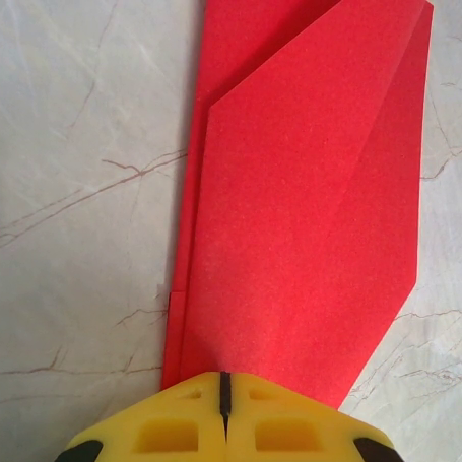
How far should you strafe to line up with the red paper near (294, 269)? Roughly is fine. About 2cm to the right.
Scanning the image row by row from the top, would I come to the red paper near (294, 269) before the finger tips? Yes.
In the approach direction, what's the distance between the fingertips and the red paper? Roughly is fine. Approx. 2cm.
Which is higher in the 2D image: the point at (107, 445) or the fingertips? In the 2D image, the fingertips appear higher than the point at (107, 445).
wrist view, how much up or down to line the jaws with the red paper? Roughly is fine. 2cm up.
